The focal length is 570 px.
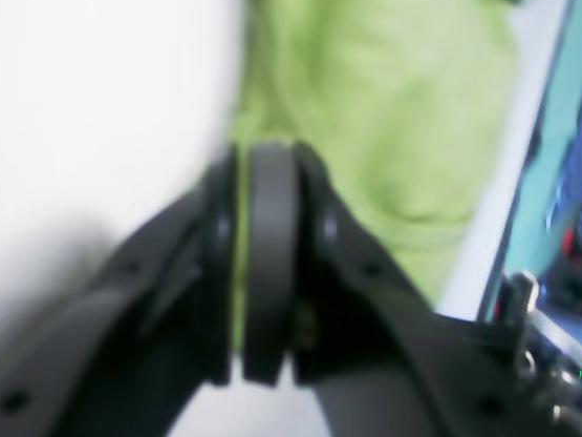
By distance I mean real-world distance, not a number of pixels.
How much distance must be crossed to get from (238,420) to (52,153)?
0.159 metres

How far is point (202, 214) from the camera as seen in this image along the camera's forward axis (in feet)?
0.315

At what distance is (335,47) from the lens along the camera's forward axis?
17.3cm

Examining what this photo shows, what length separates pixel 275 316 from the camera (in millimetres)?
99

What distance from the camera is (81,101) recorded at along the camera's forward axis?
144 millimetres

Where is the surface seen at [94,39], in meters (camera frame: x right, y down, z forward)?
(-0.050, -0.045, 0.142)

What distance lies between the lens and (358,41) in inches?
6.82

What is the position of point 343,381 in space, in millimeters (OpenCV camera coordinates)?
(8, 26, 90)

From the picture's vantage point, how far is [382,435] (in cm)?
7.7

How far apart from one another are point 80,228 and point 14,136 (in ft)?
0.106

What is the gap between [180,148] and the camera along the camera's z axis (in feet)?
0.579

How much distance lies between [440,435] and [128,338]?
0.041 meters

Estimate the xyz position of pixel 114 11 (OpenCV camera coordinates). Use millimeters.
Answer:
(-46, -53, 145)

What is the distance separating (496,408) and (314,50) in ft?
0.432

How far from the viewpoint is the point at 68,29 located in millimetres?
136

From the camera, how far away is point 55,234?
0.148 m
